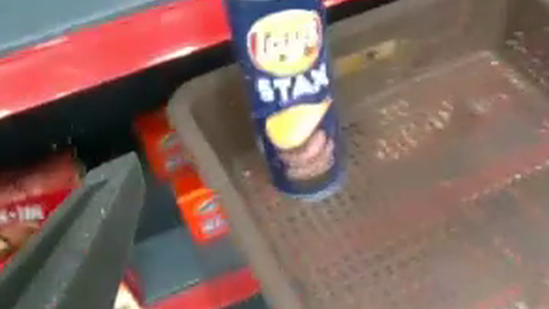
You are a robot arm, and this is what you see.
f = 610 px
As seen in the photo, which lies farther from the camera: the surface at column 177, row 296 or the surface at column 439, row 180?
surface at column 177, row 296

Relative to the camera, is the surface at column 96, row 62 nearer than the surface at column 184, row 276? True or false?
True

For this image, determine the depth of the surface at column 542, row 130. Measure in cm. A rough figure will do. Just the number.
54

From the viewpoint of this shot, is the surface at column 403, row 229 under 27 centimeters away? True or false?
False

So how far away from us is the surface at column 486, row 250 in this picture? Measure in cm. A rough figure will do. Just the number.
48

